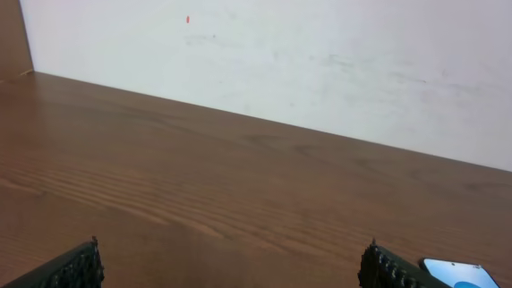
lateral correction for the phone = right
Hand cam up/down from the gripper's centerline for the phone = down
